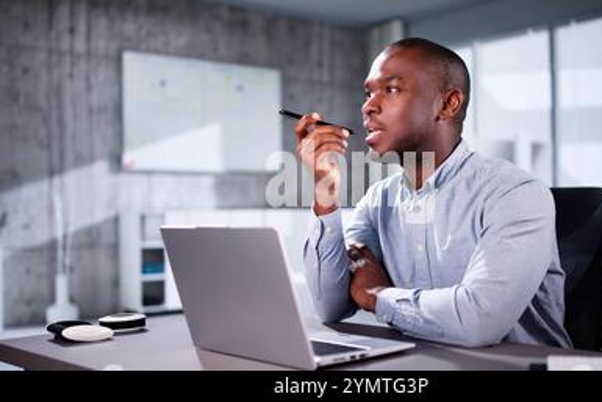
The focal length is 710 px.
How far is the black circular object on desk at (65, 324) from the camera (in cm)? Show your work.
Opposite edges: (48, 324), (91, 324)
Real size ≈ 7.7 cm
Size in the image = 91 - 48 = 43 px
Distance from the camera = focal length * real size / size in the image = 710 * 7.7 / 43 = 127.1 cm
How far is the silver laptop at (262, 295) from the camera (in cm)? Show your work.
Opposite edges: (194, 344), (415, 344)
Real size ≈ 31.7 cm
Size in the image = 415 - 194 = 221 px
Distance from the camera = focal length * real size / size in the image = 710 * 31.7 / 221 = 101.8 cm
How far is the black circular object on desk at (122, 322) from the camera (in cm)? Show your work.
Opposite edges: (98, 323), (146, 320)
Real size ≈ 9.0 cm
Size in the image = sqrt((146 - 98)^2 + (323 - 320)^2) = 48 px
Distance from the camera = focal length * real size / size in the image = 710 * 9.0 / 48 = 133.1 cm
